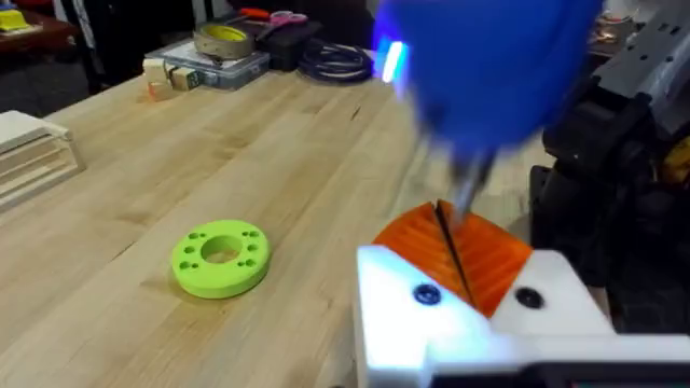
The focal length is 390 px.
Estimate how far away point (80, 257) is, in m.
0.377
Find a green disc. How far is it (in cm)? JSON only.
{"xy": [229, 241], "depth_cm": 38.5}
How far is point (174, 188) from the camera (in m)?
0.469
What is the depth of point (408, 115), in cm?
65.6
